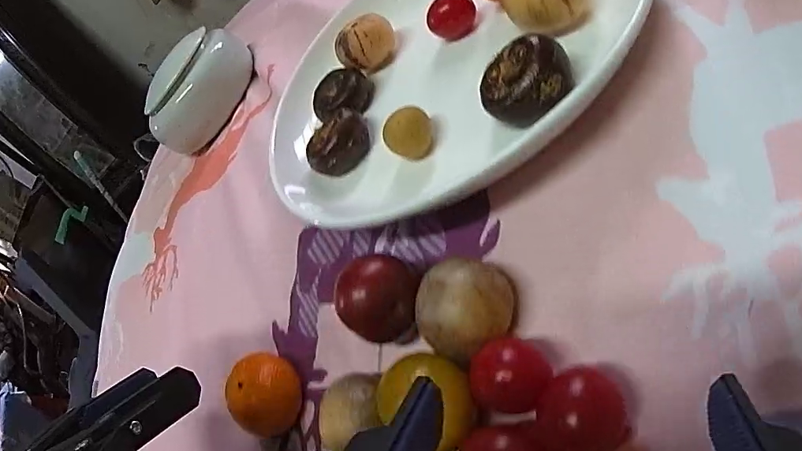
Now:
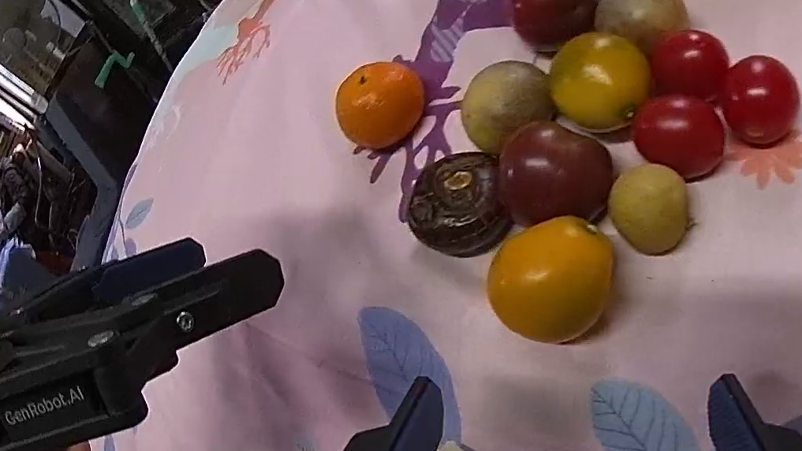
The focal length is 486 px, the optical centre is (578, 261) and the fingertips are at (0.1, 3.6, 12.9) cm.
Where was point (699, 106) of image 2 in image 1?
[514, 446]
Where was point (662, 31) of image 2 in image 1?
[475, 341]
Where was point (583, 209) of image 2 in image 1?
out of view
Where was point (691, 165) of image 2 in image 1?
out of view
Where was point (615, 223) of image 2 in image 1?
out of view
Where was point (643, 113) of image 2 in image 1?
out of view
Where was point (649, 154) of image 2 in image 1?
out of view
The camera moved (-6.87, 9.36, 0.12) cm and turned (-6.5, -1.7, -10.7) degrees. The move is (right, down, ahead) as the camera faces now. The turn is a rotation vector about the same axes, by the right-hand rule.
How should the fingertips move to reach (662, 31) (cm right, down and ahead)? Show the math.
Match in image 1: (475, 341)
Lens distortion: too large to triangulate
Estimated depth ≈ 17.8 cm
Right of the camera ≈ 3.4 cm
Down from the camera ≈ -9.3 cm
From the fingertips = (right, down, depth) − fingertips = (3.4, -9.3, 17.8) − (0.1, 3.6, 12.9) = (3.3, -12.9, 4.9) cm
Between the fingers? no
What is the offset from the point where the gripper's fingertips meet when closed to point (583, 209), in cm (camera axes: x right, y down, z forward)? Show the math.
Match in image 1: out of view, so can't triangulate
Estimated depth ≈ 16.2 cm
Right of the camera = (x − centre x) × depth / focal length = (583 − 578) × 16.2 / 486 = 0.2 cm
Down from the camera = (y − centre y) × depth / focal length = (209 − 261) × 16.2 / 486 = -1.7 cm
From the fingertips = (right, down, depth) − fingertips = (0.2, -1.7, 16.2) − (0.1, 3.6, 12.9) = (0.1, -5.3, 3.3) cm
Between the fingers? no
